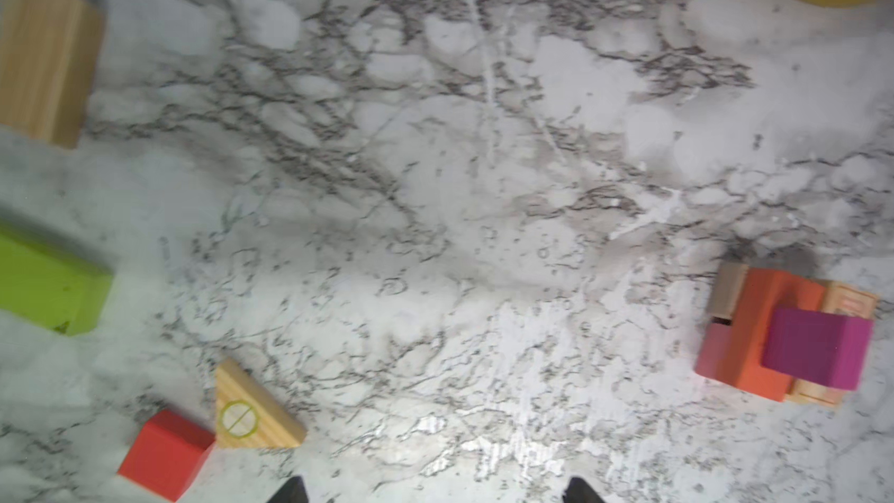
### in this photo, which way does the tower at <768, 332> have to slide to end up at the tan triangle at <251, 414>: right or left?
Left

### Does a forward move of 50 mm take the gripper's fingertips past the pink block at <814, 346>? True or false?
False

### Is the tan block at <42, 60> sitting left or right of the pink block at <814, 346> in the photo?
Left

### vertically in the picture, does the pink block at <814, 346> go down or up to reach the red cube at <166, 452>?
Down

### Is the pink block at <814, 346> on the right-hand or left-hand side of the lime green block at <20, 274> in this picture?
Right

